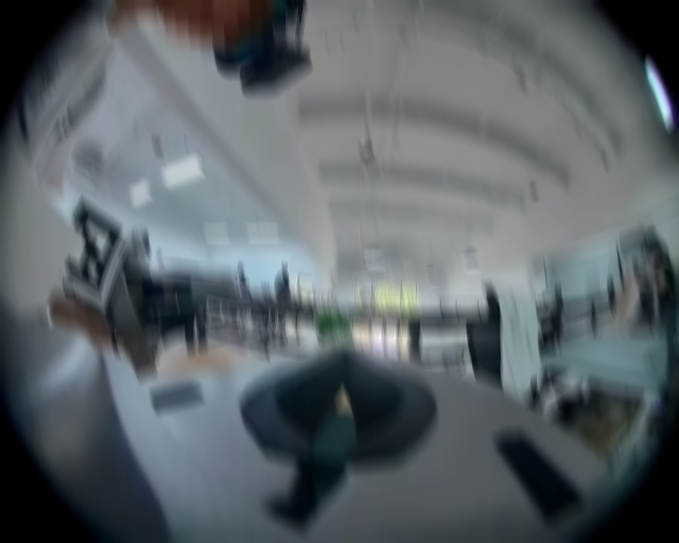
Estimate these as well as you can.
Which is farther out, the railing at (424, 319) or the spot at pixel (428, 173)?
spot at pixel (428, 173)
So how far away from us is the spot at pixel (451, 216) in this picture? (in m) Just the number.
4.38
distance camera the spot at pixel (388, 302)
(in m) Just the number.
6.42
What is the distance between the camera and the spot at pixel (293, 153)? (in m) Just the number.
2.25
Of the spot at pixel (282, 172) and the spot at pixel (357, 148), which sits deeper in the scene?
spot at pixel (357, 148)
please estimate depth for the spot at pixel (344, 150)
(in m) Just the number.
2.65
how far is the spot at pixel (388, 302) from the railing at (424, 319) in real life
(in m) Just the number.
5.93
